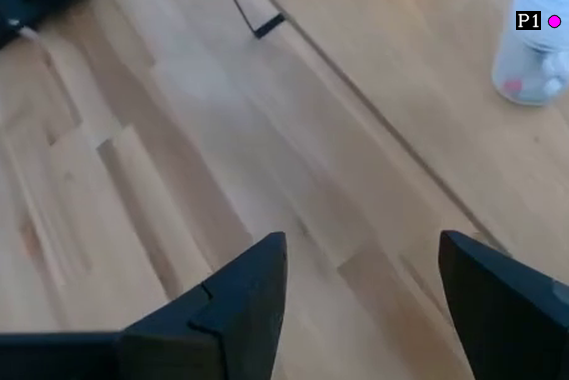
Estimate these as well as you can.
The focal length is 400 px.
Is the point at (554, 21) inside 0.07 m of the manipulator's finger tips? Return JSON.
{"result": false}

